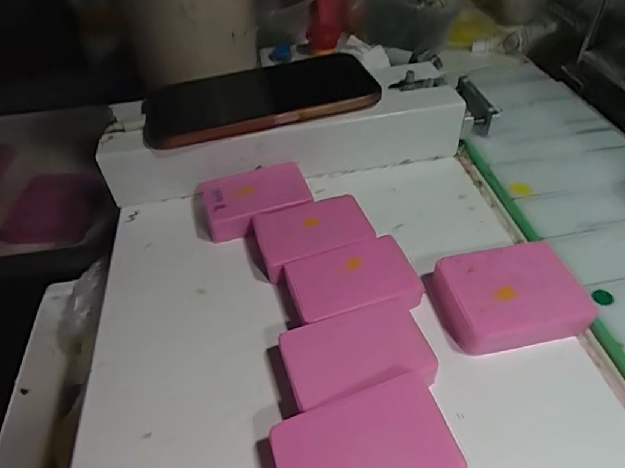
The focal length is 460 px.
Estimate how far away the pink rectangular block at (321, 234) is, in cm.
29.0
